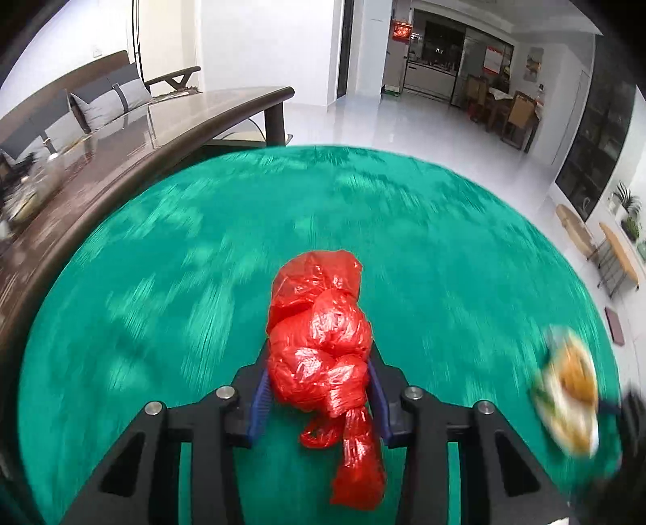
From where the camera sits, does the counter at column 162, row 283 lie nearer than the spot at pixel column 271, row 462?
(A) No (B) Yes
A
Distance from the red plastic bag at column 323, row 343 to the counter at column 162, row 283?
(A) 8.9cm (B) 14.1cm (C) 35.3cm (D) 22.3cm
B
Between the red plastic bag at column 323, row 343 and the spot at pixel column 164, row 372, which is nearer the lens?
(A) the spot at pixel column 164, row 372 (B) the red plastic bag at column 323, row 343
B
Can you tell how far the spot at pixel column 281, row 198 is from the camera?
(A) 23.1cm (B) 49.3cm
A
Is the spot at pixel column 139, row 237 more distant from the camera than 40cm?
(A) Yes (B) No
B
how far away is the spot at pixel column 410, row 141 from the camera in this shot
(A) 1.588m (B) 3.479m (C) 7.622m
A
